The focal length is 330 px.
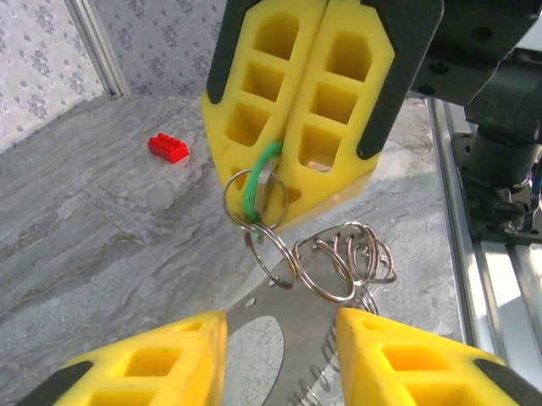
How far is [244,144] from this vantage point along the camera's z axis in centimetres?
9.7

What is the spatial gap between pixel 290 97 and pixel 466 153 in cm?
42.0

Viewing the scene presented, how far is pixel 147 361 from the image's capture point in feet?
0.240

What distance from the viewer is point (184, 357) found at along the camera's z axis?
0.217 feet

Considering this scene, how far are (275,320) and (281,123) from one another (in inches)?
9.30

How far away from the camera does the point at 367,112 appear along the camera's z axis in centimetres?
8.1

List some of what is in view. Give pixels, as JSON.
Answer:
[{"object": "silver wire keyring", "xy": [351, 253]}]

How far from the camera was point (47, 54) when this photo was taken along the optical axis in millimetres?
667

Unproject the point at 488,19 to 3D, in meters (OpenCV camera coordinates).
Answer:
(0.060, -0.052, 0.093)

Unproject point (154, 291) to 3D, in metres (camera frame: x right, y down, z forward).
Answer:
(-0.119, 0.087, 0.326)

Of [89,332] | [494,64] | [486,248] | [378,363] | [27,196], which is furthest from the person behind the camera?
[27,196]

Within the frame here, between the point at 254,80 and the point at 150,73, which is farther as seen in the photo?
the point at 150,73

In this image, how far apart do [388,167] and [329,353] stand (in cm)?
26.1

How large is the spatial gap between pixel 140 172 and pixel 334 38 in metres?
0.464

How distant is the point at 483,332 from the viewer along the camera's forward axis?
26.2 centimetres

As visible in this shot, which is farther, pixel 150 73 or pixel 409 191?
pixel 150 73

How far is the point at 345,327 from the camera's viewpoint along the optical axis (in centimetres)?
8.3

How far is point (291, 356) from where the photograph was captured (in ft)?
0.862
